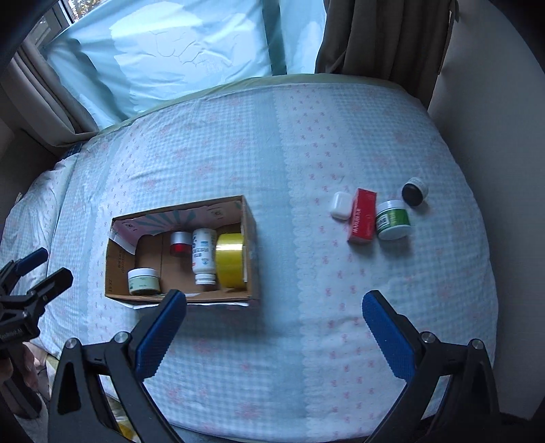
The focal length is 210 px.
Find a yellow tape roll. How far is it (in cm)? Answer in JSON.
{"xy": [230, 263], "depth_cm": 31.3}
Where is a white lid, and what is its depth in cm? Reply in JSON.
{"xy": [140, 271], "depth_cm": 35.4}
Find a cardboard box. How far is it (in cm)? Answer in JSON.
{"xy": [364, 210], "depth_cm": 36.9}
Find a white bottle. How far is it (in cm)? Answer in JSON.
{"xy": [203, 260], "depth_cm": 36.8}
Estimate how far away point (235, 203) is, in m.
0.353
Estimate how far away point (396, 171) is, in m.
0.421
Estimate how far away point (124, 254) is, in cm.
38.9
